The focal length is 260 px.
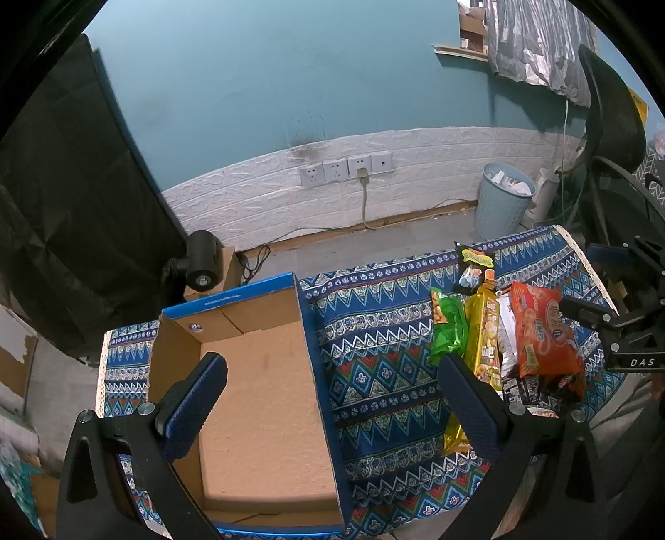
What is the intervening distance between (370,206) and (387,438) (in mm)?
873

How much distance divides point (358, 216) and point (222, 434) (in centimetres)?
90.2

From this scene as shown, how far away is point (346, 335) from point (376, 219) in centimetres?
77.3

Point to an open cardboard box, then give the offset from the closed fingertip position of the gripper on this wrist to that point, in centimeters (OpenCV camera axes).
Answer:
(266, 398), offset (-9.6, 14.1, 21.1)

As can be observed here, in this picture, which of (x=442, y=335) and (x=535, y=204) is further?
(x=535, y=204)

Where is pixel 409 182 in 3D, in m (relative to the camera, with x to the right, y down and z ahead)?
(0.310, -0.387, 0.921)

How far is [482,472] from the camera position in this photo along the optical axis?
0.212 m

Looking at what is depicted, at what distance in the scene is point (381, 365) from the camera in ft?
1.101

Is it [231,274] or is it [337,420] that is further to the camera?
[231,274]

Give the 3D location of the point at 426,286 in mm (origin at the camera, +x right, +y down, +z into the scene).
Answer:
(162, 11, 415)

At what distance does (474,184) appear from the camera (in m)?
0.962

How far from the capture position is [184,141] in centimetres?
62.8

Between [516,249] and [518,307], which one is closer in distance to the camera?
[518,307]

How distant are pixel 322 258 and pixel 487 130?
87.7cm

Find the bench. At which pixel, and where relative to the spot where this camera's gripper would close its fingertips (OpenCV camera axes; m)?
[386, 374], offset (0.076, 0.094, 0.197)

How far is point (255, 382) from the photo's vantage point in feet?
1.178

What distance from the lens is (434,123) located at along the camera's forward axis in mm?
731

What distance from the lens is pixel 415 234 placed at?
1010 millimetres

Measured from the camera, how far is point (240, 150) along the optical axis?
0.713m
